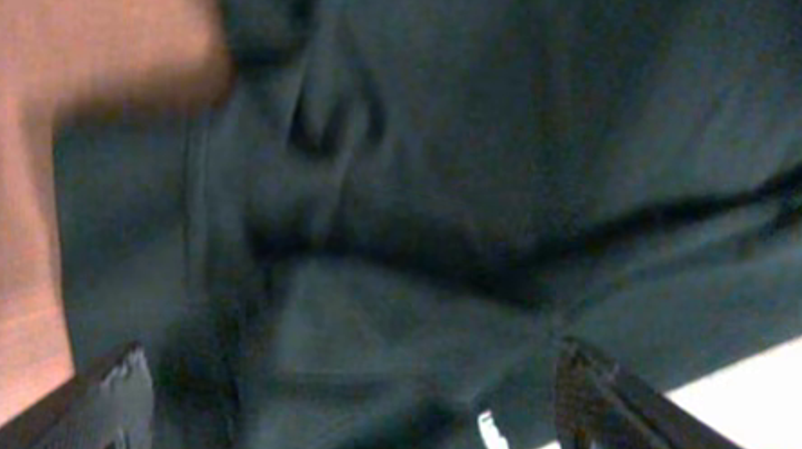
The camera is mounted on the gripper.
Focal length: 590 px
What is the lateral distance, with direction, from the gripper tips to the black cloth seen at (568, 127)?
My estimate is 12.1 cm right.

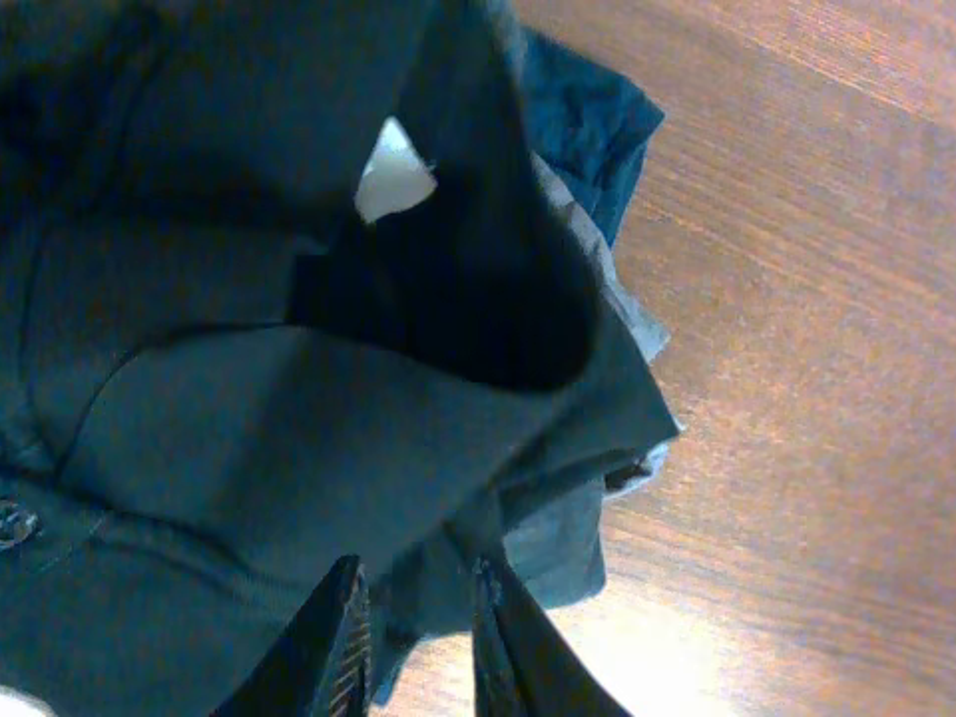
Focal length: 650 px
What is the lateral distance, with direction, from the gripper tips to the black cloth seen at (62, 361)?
My estimate is 8.1 cm left.

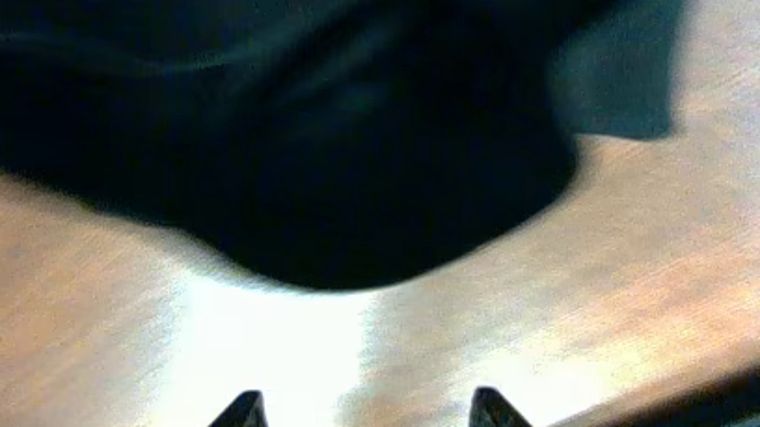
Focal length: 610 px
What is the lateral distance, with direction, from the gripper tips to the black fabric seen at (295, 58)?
My estimate is 2.7 cm left.

